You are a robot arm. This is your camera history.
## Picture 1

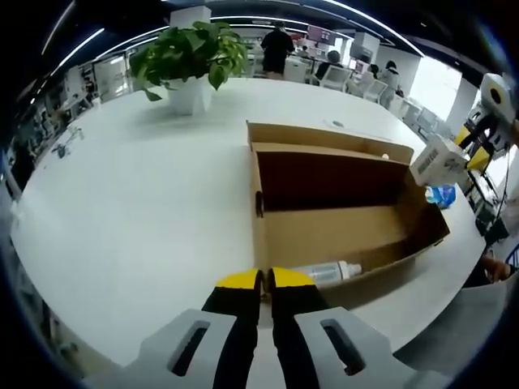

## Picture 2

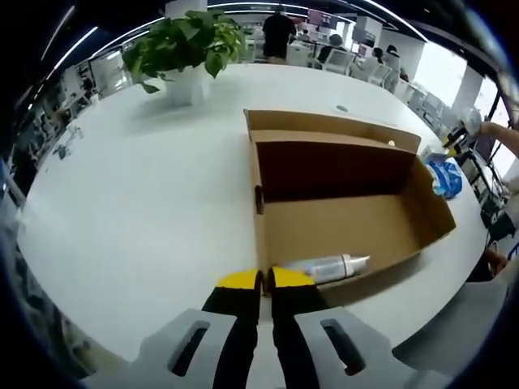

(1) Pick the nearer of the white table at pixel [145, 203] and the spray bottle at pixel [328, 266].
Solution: The spray bottle.
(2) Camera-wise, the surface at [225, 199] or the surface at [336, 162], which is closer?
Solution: The surface at [336, 162].
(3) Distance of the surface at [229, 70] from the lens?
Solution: 27 inches.
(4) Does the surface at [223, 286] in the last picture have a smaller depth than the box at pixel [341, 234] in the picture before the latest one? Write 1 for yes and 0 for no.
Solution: 1
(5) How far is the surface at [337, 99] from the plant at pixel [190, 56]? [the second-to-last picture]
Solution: 29 inches.
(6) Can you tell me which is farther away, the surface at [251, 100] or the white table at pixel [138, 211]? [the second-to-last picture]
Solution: The surface at [251, 100].
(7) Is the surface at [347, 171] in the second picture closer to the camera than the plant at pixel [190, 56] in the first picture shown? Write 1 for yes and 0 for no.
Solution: 1
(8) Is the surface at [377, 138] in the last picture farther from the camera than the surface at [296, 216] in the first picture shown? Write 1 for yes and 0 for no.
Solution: 1
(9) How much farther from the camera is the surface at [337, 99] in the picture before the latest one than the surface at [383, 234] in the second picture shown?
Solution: 21 inches.
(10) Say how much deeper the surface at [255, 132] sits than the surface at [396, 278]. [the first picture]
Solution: 6 inches.
